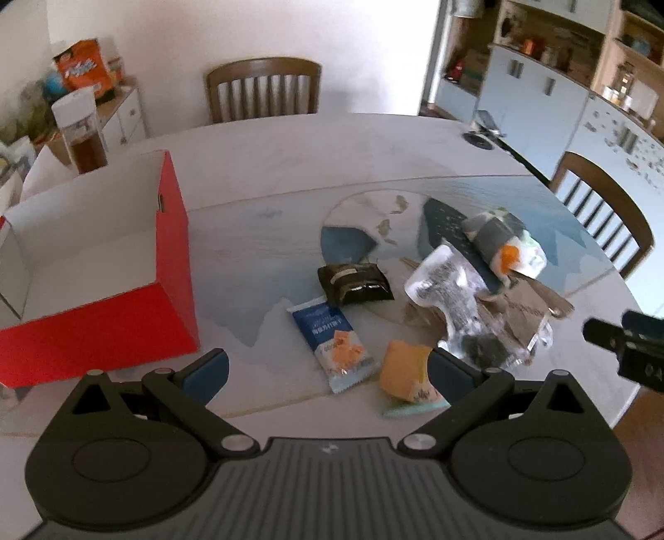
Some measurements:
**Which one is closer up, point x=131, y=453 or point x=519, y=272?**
point x=131, y=453

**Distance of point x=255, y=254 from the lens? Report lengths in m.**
0.345

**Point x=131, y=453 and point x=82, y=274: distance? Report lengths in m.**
0.382

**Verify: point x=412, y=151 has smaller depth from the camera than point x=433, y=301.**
nope

